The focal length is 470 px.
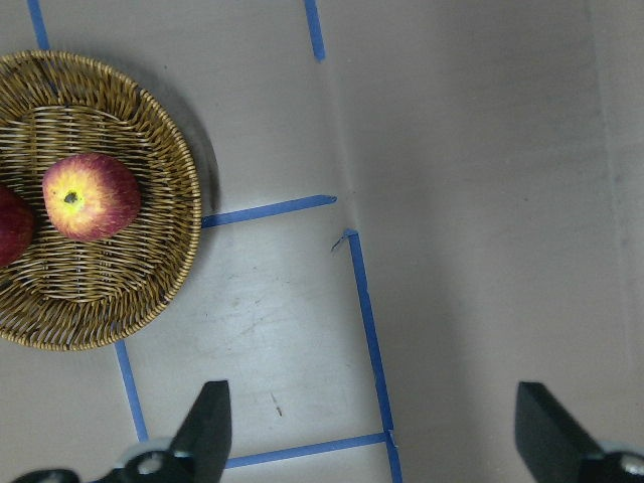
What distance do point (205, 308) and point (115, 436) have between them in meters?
0.158

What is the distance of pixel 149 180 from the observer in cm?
42.1

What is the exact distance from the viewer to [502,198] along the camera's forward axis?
42.4cm

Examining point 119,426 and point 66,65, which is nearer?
point 66,65

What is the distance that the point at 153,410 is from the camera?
45.0 centimetres

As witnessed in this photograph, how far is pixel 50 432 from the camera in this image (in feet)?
1.485

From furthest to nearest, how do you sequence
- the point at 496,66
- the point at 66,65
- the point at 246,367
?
the point at 246,367 → the point at 496,66 → the point at 66,65

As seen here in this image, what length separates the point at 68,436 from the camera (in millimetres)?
453

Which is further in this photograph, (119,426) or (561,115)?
(119,426)

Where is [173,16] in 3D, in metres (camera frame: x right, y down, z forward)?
(-0.134, -0.197, 0.407)

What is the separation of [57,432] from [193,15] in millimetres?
414

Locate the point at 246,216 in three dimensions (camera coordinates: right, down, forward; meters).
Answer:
(-0.074, -0.022, 0.427)

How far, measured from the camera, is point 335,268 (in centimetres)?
43.3

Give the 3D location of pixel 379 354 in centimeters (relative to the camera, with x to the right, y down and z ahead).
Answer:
(5.1, 10.9, 44.3)

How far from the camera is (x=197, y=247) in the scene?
15.49 inches

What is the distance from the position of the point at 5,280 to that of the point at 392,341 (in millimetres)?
363

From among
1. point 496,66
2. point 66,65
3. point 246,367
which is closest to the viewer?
point 66,65

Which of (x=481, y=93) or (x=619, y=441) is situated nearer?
(x=481, y=93)

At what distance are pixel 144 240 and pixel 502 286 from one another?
1.095ft

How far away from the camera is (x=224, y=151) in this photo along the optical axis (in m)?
0.421

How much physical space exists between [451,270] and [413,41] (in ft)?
0.681

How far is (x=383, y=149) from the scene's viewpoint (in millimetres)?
420

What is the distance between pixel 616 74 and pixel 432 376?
1.046 ft
